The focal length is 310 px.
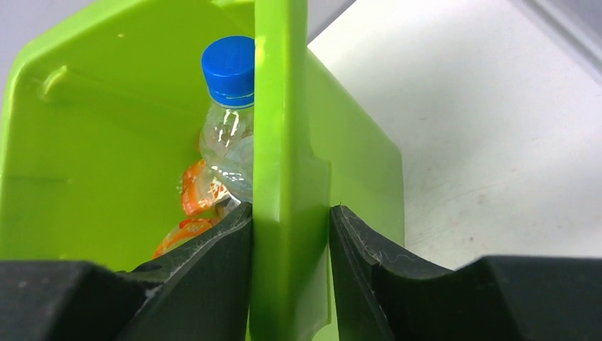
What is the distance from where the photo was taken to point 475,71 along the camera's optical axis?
1.412 feet

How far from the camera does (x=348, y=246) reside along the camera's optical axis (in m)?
0.096

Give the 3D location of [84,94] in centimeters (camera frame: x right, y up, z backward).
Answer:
(-20.9, 7.4, -29.8)

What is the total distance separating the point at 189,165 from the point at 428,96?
359mm

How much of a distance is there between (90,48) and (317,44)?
39.7 centimetres

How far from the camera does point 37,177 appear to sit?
0.924ft

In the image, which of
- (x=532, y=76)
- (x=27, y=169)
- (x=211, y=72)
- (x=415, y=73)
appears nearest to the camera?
(x=211, y=72)

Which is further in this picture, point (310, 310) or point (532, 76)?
point (532, 76)

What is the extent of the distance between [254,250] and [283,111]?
0.189 ft

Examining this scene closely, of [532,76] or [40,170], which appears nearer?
[40,170]

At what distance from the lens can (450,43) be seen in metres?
0.451

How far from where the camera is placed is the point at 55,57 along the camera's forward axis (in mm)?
258

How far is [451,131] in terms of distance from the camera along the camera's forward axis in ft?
1.439

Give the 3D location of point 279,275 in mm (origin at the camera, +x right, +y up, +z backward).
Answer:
(-7, -40, -117)

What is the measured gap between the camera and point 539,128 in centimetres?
38.8

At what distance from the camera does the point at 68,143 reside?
0.990 feet

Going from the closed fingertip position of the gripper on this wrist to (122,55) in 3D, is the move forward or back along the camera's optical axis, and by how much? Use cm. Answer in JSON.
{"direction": "forward", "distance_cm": 10.7}

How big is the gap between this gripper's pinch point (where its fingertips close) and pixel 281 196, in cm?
2.7

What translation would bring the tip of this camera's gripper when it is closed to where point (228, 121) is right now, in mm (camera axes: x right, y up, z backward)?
(-35, 45, -20)

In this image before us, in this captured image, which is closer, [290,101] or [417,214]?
[290,101]

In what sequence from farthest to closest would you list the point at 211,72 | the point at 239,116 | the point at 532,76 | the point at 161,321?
the point at 532,76
the point at 239,116
the point at 211,72
the point at 161,321

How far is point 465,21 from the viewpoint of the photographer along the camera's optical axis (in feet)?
1.457

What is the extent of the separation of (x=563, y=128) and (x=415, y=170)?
0.181m

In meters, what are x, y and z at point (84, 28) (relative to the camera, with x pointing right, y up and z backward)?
(-0.160, 0.105, -0.226)

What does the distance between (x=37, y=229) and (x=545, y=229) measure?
550 millimetres

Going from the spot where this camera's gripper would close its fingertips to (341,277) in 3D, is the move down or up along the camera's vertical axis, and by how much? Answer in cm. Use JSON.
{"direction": "down", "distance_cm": 1.9}
